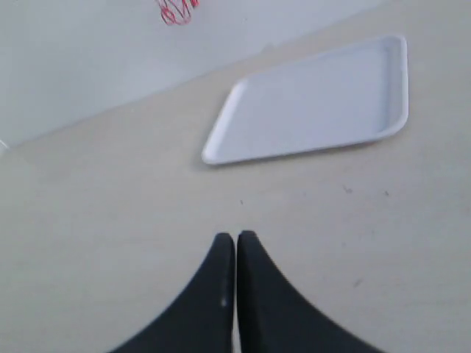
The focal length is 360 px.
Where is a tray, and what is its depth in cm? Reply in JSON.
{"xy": [316, 103], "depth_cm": 47.9}
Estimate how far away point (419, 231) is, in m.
0.292
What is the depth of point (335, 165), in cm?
38.6
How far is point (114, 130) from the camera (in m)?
0.758
